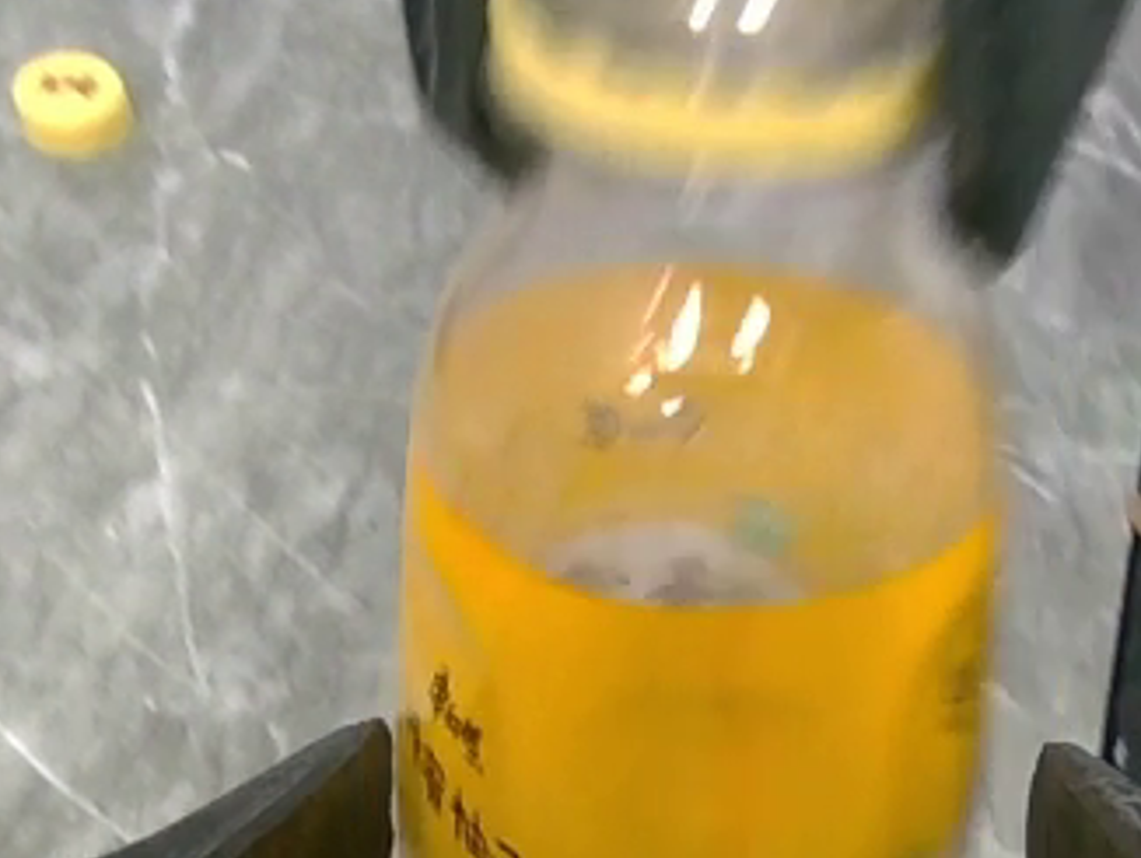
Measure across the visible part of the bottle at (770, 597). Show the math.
Physical size ≈ 4.7 cm
Opposite edges: (405, 579), (992, 609)
Apparent size = √((992 - 405)² + (609 - 579)²) = 588 px
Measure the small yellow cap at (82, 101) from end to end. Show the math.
Physical size ≈ 2.8 cm
Opposite edges: (21, 117), (123, 91)
Apparent size = √((123 - 21)² + (117 - 91)²) = 105 px
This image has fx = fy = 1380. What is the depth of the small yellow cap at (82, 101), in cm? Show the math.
Depth = focal length × physical size / apparent size = 1380 × 2.8 / 105 = 36.8 cm
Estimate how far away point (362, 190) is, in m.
0.399
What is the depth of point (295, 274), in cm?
38.0
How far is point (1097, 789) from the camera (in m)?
0.127
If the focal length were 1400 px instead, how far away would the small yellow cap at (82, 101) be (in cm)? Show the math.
Depth = focal length × physical size / apparent size = 1400 × 2.8 / 105 = 37.3 cm
